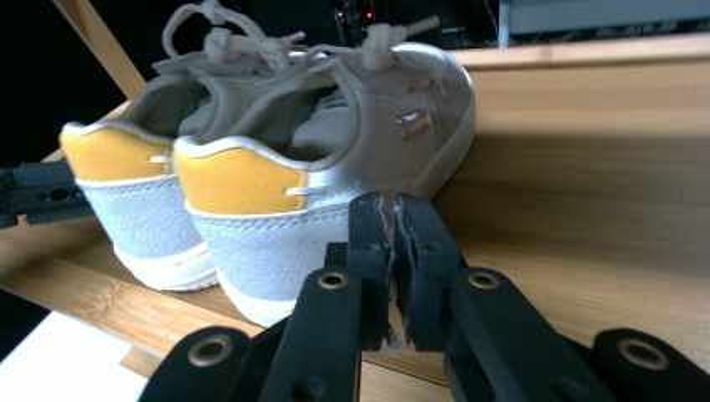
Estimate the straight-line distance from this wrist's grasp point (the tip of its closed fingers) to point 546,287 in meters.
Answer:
0.06

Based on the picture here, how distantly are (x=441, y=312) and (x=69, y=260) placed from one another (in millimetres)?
191

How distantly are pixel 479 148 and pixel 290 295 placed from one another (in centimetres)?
11.8

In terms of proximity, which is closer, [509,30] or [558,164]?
[558,164]

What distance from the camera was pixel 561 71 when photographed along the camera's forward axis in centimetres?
20.2

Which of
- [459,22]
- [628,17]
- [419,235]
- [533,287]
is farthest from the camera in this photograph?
[459,22]

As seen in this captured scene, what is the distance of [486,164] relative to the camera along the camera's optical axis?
16.3 centimetres

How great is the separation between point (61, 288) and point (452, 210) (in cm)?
17.9

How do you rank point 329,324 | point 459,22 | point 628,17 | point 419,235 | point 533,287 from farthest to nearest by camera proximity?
point 459,22
point 628,17
point 533,287
point 419,235
point 329,324

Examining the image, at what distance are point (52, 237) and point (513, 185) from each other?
0.24 meters

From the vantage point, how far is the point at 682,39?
19.3 centimetres

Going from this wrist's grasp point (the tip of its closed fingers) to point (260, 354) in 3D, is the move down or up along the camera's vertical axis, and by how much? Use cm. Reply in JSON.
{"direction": "down", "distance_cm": 1.8}

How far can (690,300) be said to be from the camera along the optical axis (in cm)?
10.3

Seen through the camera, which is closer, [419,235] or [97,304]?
[419,235]

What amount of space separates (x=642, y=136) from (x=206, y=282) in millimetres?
189

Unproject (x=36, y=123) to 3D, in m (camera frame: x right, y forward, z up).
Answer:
(-0.811, 0.921, 0.198)

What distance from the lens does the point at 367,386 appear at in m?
0.10

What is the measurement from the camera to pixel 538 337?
53mm

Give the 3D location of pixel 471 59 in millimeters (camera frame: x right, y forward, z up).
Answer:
(74, 229, 89)

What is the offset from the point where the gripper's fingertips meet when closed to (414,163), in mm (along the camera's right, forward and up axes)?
(10, 5, 19)

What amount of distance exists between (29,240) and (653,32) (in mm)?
2247

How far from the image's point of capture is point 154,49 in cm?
126.4

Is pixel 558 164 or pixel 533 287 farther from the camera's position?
pixel 558 164

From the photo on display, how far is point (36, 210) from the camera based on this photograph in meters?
0.14

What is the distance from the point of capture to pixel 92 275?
166 mm

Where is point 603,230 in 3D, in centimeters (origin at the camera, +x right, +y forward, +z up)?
(8.7, 12.6, -1.0)

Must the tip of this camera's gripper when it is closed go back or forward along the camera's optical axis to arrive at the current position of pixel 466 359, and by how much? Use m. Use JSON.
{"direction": "back", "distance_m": 0.045}
